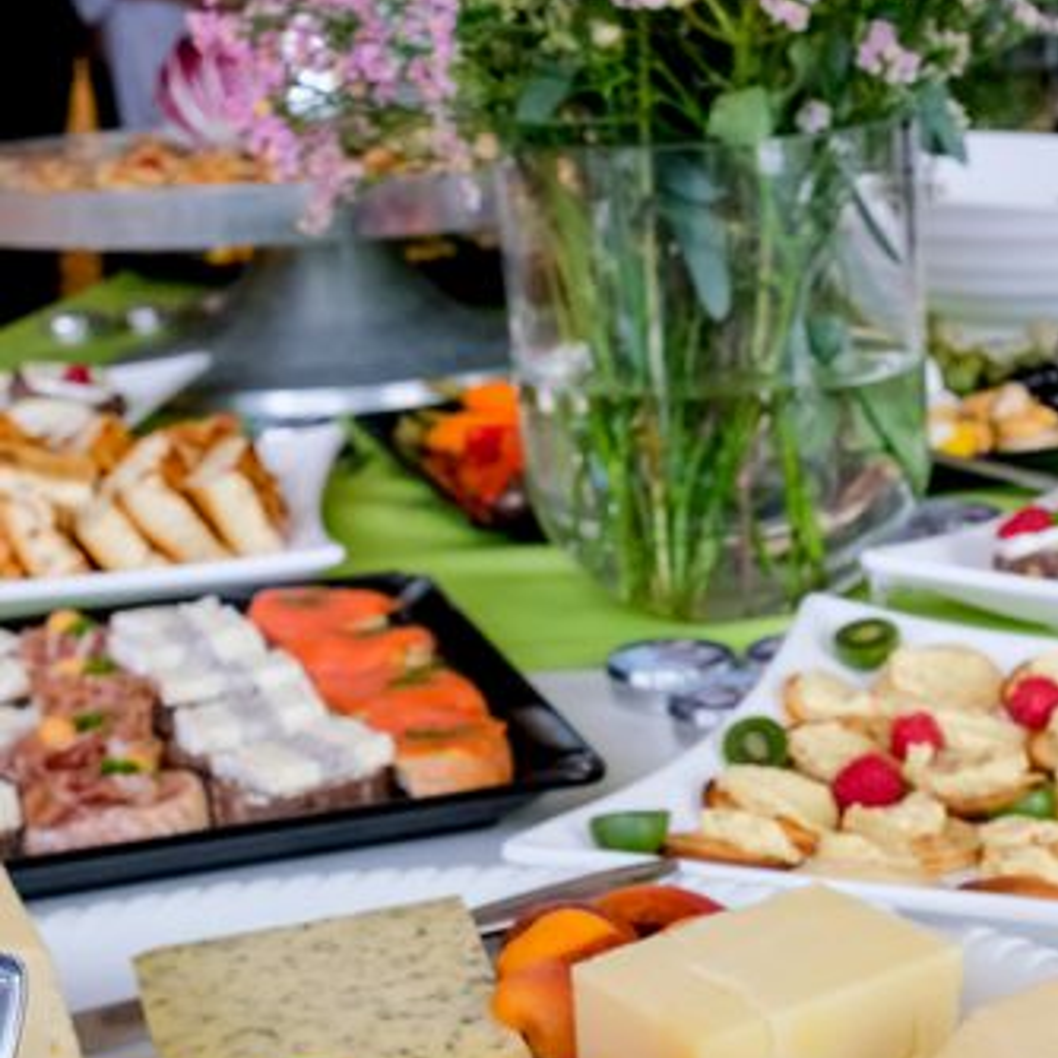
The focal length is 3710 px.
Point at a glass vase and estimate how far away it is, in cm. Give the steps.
Pixel: (717, 359)
Edge pixels: (711, 144), (730, 612)
Apparent span = √((730 − 711)² + (612 − 144)²) = 468 px
True span ≈ 21.9 cm
Distance = focal length × true span ÷ apparent span = 3710 × 21.9 ÷ 468 = 173.6 cm
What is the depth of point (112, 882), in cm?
152.0
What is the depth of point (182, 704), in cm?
167.4
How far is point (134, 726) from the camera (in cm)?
164.6
